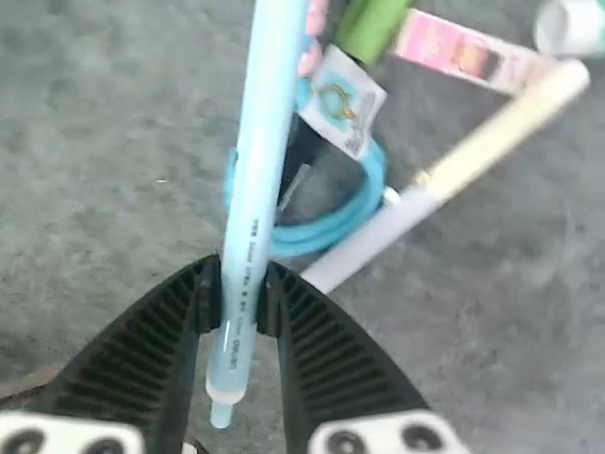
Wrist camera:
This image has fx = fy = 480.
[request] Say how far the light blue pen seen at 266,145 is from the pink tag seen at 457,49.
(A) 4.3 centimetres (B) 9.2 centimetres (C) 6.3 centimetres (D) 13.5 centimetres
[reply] B
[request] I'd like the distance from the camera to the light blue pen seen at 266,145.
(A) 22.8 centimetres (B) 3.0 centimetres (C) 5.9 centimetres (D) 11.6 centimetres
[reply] D
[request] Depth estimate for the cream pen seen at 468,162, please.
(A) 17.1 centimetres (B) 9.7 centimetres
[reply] A
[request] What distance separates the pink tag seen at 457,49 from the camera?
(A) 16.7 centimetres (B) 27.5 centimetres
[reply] A
